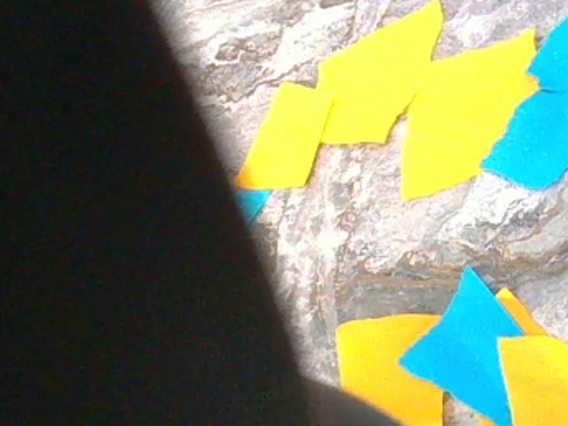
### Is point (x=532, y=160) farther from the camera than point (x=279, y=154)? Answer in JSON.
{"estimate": false}

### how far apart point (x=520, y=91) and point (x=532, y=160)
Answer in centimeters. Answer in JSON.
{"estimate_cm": 3.3}

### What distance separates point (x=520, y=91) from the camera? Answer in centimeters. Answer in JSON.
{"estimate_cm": 28.4}

